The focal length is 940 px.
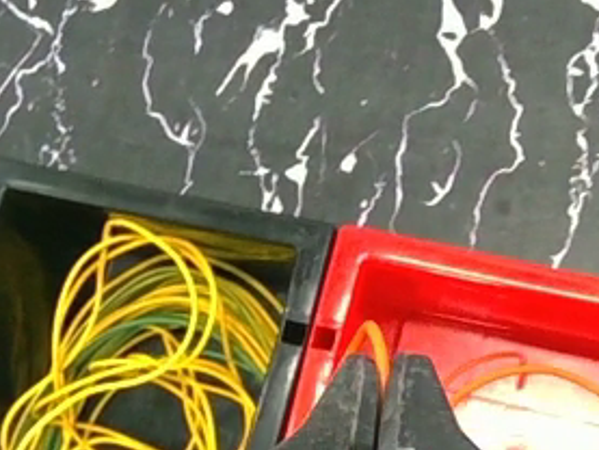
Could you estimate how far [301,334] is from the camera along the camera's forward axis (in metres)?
0.281

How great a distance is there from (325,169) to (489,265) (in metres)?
0.122

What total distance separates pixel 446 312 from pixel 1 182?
15.3 centimetres

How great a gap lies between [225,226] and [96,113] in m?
0.141

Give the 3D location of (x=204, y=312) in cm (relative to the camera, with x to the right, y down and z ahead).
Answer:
(-3.4, 3.3, 35.3)

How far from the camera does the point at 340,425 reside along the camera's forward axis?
107mm

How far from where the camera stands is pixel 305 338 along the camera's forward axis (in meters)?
0.276

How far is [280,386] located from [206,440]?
81 mm

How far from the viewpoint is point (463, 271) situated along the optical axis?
10.59 inches

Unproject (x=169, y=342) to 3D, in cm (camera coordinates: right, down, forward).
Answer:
(-4.7, 4.5, 36.0)

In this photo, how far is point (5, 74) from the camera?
1.408 feet

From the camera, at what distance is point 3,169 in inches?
12.58

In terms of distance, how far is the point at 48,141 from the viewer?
16.30 inches

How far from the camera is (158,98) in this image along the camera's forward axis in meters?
0.405

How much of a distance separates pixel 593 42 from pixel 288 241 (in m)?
0.159

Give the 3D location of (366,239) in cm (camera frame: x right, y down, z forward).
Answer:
(2.1, 0.4, 27.9)

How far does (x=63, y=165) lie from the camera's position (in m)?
0.409
